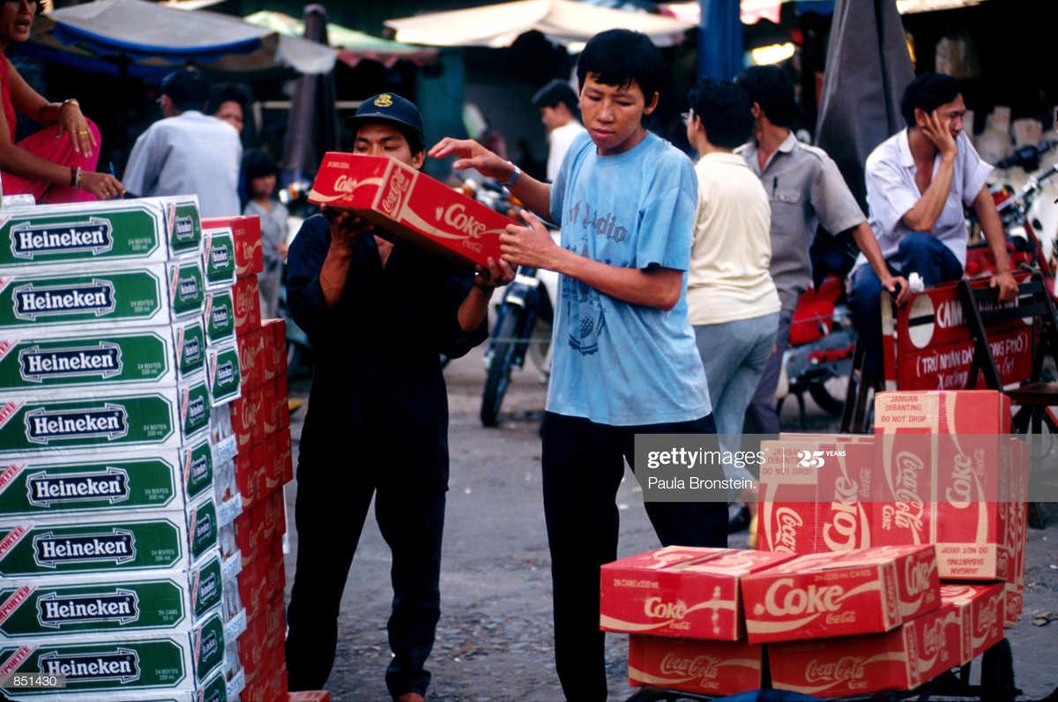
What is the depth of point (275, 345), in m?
3.793
